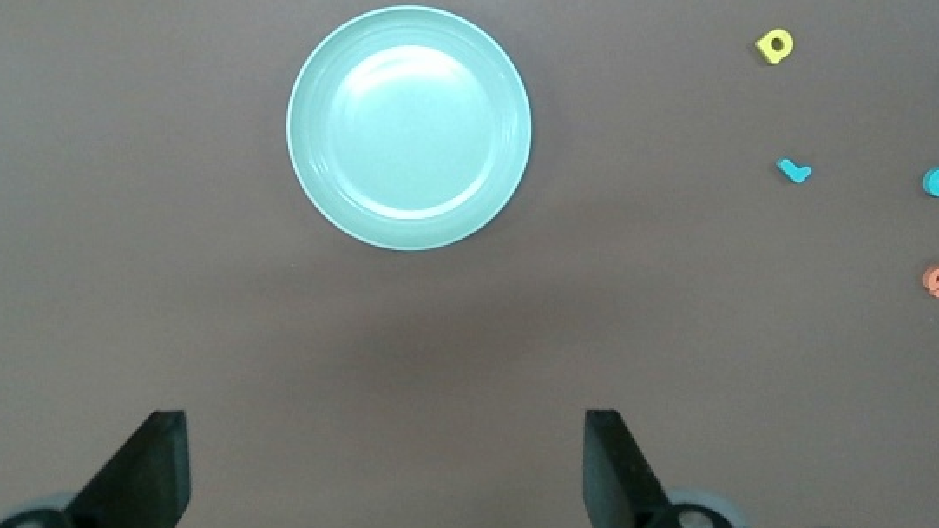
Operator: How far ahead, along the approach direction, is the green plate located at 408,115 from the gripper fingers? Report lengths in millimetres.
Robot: 401
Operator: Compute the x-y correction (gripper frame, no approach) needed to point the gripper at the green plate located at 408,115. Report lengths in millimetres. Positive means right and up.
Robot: -9, 73
